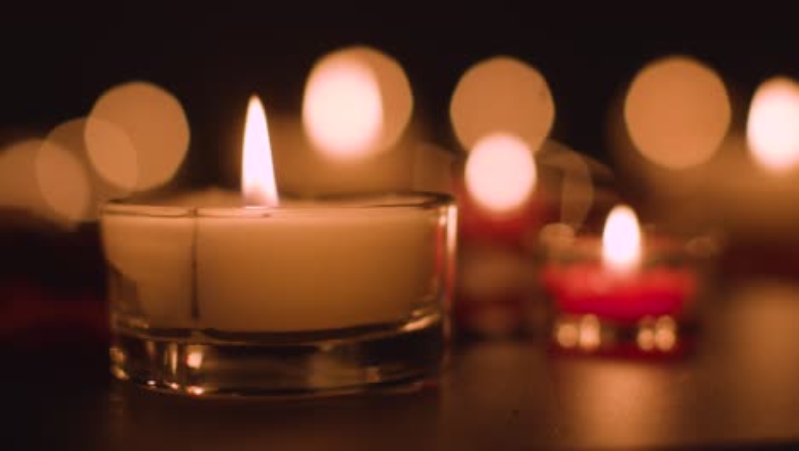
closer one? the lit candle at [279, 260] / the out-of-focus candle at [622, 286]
The lit candle
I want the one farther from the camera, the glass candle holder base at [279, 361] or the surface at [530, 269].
The surface at [530, 269]
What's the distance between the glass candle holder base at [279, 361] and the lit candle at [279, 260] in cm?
Around 1.6 cm
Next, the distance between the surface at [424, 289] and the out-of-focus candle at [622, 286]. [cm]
Around 7.6 cm
